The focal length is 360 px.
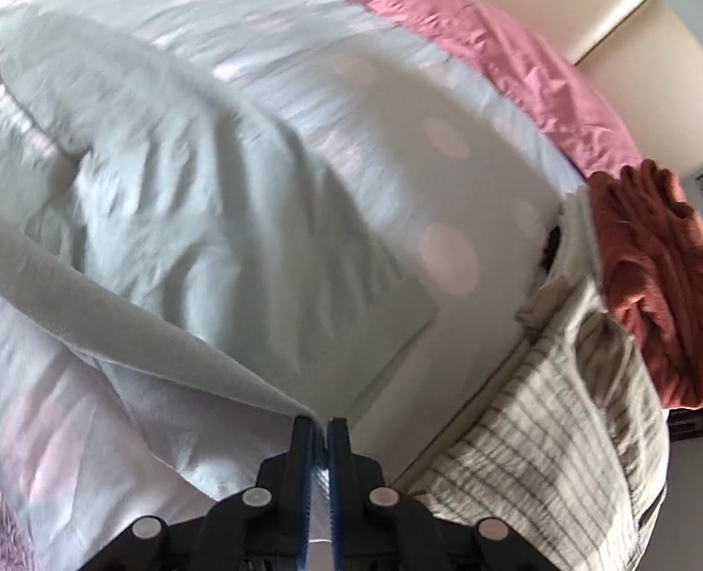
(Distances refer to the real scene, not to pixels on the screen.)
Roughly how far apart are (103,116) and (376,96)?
291 mm

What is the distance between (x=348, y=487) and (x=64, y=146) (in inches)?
13.01

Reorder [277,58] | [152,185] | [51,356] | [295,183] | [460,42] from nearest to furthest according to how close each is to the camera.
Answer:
[51,356] → [152,185] → [295,183] → [277,58] → [460,42]

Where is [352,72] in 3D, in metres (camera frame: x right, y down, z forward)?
(0.007, -0.263, 0.397)

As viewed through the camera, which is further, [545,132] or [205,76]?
[545,132]

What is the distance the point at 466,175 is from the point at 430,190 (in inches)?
2.73

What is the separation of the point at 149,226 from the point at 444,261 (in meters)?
0.238

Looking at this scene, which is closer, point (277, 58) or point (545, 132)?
point (277, 58)

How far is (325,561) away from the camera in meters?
0.182

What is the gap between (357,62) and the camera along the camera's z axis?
412mm

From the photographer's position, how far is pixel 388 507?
68 mm

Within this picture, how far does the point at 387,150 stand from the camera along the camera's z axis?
351 millimetres

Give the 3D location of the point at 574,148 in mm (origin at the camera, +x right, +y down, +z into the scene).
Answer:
(395, -256, 528)

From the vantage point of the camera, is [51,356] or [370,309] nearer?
[51,356]

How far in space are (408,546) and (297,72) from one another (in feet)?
1.400

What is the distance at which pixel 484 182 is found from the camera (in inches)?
15.52

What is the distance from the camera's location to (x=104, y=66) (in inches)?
11.06

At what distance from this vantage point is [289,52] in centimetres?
37.6

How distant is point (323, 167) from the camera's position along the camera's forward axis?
29.6cm

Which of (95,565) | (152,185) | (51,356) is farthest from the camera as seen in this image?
(152,185)

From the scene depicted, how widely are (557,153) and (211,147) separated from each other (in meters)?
0.548

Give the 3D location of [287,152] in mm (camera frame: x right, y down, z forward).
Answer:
(-50, -112, 289)

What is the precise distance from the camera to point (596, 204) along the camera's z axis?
1.099 ft
